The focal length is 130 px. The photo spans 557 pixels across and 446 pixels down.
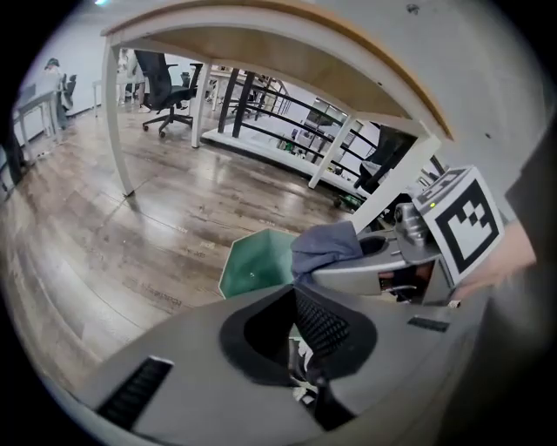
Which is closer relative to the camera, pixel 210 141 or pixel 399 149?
pixel 399 149

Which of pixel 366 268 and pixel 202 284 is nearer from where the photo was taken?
pixel 366 268

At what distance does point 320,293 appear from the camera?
3.42 inches

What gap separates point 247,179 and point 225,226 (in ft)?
1.355

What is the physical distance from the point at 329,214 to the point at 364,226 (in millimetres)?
483

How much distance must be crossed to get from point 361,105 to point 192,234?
1008 millimetres

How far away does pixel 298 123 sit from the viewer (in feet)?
3.071

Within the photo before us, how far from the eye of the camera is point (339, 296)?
0.078 m

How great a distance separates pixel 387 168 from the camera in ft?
1.894

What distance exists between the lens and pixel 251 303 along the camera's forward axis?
69 millimetres

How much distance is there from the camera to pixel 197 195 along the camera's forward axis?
1.964 feet

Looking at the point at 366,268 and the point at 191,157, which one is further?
the point at 191,157

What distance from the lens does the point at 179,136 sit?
35.83 inches

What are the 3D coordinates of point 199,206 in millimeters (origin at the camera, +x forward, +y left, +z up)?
(565, 430, 61)

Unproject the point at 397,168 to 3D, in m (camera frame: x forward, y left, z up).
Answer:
(0.337, -0.353, 0.162)

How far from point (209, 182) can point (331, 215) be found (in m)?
0.843

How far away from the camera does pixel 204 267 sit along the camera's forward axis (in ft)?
1.351
